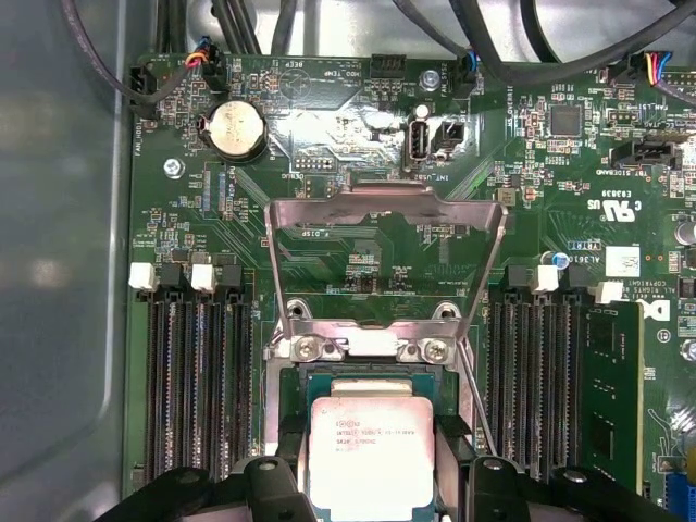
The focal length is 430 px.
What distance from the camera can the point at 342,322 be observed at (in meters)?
0.158

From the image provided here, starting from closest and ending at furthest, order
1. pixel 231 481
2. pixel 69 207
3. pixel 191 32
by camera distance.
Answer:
1. pixel 231 481
2. pixel 69 207
3. pixel 191 32

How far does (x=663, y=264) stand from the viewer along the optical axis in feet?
0.530

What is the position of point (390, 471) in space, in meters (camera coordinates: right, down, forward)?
(0.015, 0.070, 0.145)

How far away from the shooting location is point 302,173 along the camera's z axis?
161mm

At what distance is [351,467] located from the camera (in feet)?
0.477

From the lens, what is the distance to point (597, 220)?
0.162 metres

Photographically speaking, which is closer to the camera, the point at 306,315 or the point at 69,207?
the point at 69,207

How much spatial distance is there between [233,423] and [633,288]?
15.8cm

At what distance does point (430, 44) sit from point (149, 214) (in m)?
0.131

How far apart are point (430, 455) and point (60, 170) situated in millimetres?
147

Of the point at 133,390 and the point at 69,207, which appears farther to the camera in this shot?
the point at 133,390

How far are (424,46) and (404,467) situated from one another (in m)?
0.162

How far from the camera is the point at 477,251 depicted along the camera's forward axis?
16.1 cm

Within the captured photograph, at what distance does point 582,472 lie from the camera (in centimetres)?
10.2

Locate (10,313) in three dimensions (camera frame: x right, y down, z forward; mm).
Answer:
(-85, 12, 107)

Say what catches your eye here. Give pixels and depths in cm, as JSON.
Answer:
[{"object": "cpu", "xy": [371, 451], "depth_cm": 14.5}]

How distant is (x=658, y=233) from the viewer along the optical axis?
0.162m
